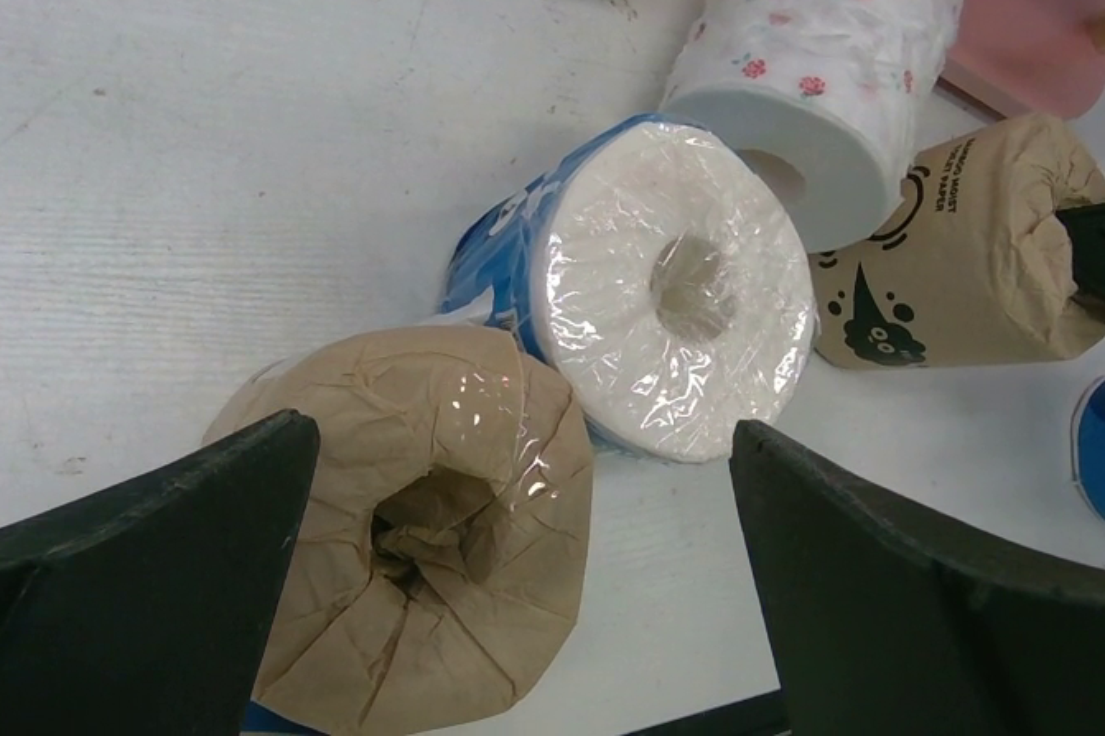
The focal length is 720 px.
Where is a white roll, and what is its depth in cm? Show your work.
Location: (822, 37)
Edges: (690, 34), (918, 111)
Size in the image = sqrt((918 - 690)**2 + (111 - 34)**2) = 241 px
True size ~ 9.8 cm
Depth = focal length * true size / size in the image = 720 * 9.8 / 241 = 29.3 cm
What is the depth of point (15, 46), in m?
0.240
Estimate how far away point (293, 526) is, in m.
0.138
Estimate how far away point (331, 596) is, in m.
0.163
